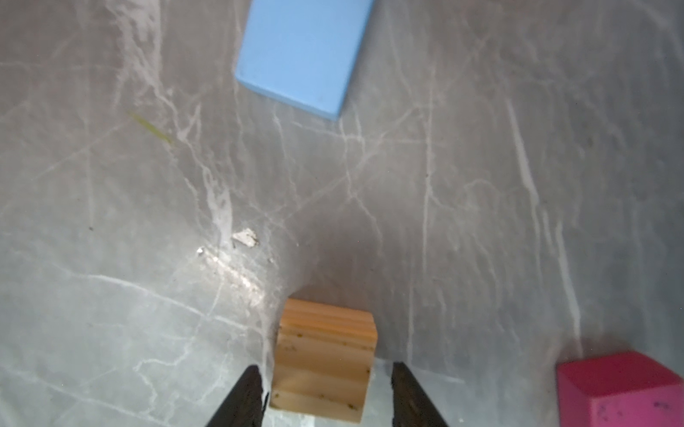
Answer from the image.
Input: Relative to the camera, is the spot at pixel [117, 10] farther off than the spot at pixel [493, 341]? Reply YES or NO.
Output: NO
Input: Distance of the spot at pixel [207, 335] relative to the spot at pixel [279, 340] in centimeters? Digits only.
Output: 3.2
Input: Could you estimate how far the spot at pixel [207, 335] is from the camera in centimeters? Digits only.
Output: 10.1
